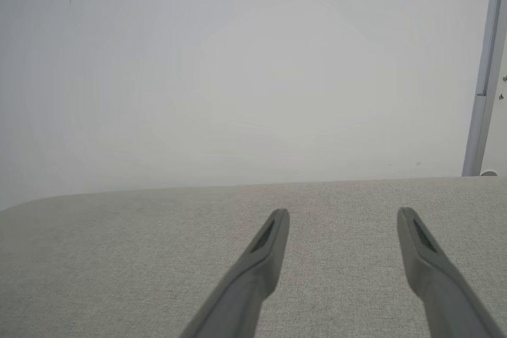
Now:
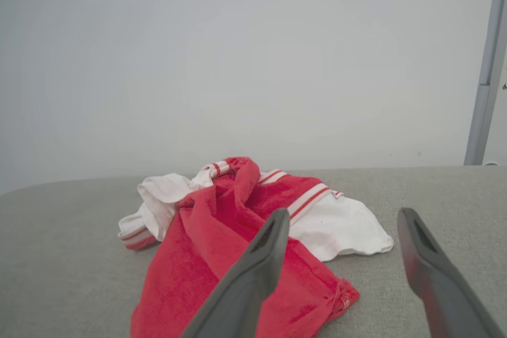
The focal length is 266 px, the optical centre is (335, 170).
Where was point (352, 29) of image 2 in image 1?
[350, 43]
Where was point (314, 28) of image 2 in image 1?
[312, 43]
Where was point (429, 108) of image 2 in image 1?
[427, 119]
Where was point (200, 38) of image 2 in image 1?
[200, 53]
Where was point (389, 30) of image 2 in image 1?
[386, 44]
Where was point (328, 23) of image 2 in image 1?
[327, 38]
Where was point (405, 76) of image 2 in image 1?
[402, 88]
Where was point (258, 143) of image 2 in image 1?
[258, 155]
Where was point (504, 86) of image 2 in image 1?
[500, 96]
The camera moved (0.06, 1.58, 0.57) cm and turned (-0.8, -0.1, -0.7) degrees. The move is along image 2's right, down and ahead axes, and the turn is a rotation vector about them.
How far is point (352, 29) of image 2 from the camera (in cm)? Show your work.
Match in image 1: (350, 43)
Lens distortion: small
Without the rotation = (350, 43) rotated by (0.8, 0.1, 0.7) degrees = (352, 39)
Shift in y = 39 − 29 = 10 px
Pixels from centre = 39 − 170 = -131 px
Depth = (focal length × move down − pixels from centre × move ahead) / shift = (266 × 1.58 − (-131) × 0.57) / 10 = (420.28 − (-74.67)) / 10 = 494.95 / 10 = 49.5 cm
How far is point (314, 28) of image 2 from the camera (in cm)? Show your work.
Match in image 1: (312, 43)
Lens distortion: small
Without the rotation = (312, 43) rotated by (0.8, 0.1, 0.7) degrees = (314, 38)
Shift in y = 38 − 28 = 10 px
Pixels from centre = 38 − 170 = -132 px
Depth = (focal length × move down − pixels from centre × move ahead) / shift = (266 × 1.58 − (-132) × 0.57) / 10 = (420.28 − (-75.24)) / 10 = 495.52 / 10 = 49.6 cm
